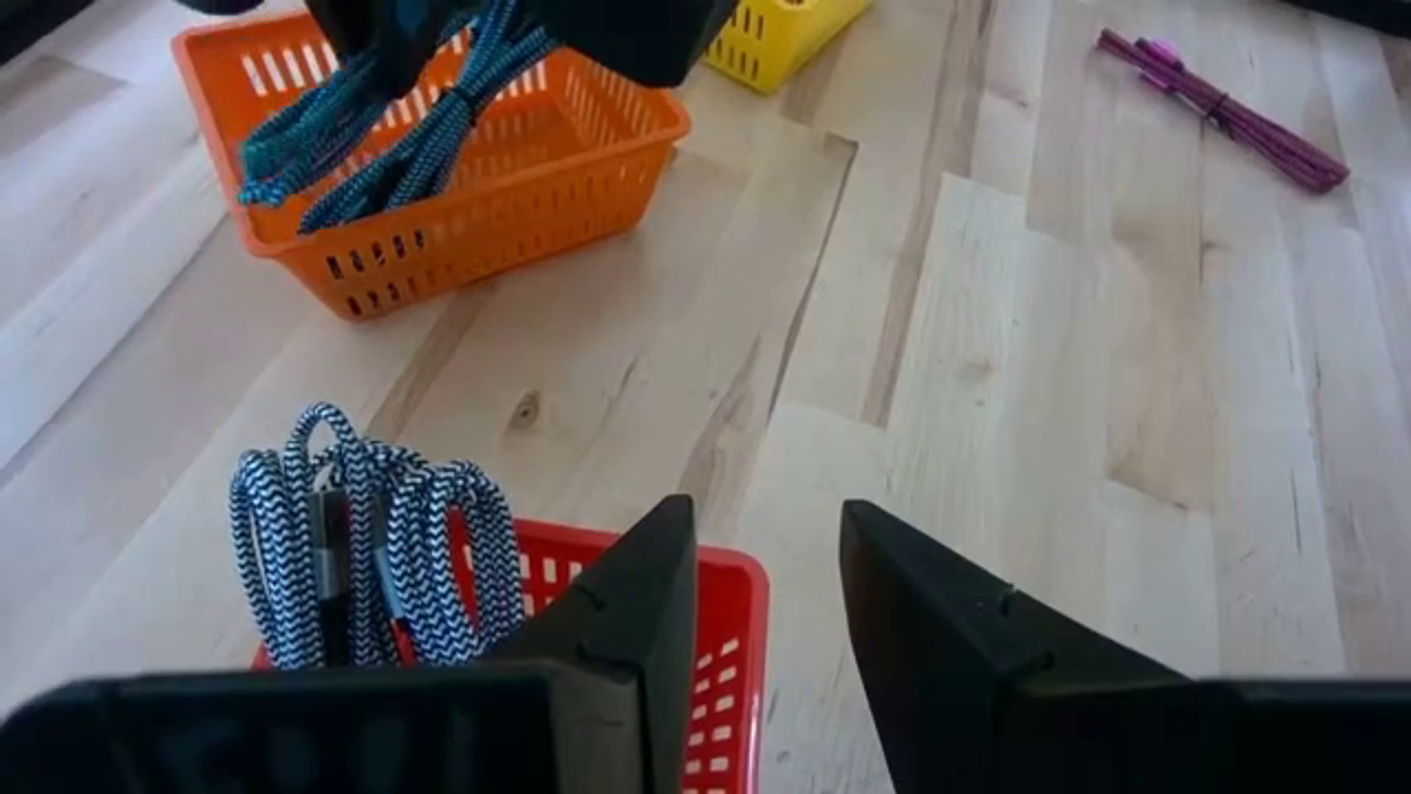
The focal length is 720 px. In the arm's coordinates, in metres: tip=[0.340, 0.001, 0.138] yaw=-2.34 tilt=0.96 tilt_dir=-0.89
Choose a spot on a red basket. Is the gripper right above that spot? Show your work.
Red basket: at (728, 649)
Where the gripper would land: (675, 710)
Offset right in the image ≈ 0.008 m
Offset up in the image ≈ 0.005 m
Image right, in the arm's axes = (cos(yaw), sin(yaw)) = (cos(-2.34), sin(-2.34)) = (-0.696, -0.718)
Image up, in the arm's axes = (-sin(yaw), cos(yaw)) = (0.718, -0.696)
Move = offset right * image right + offset up * image up = 0.008 * (-0.696, -0.718) + 0.005 * (0.718, -0.696) = (-0.002, -0.009) m
Target = tip + move = (0.340, 0.001) + (-0.002, -0.009) = (0.338, -0.008) m
Distance to move = sqrt((-0.002)^2 + (-0.009)^2) = 0.009 m
Lined up (within 0.02 m)? 0.009 < 0.02, so yes
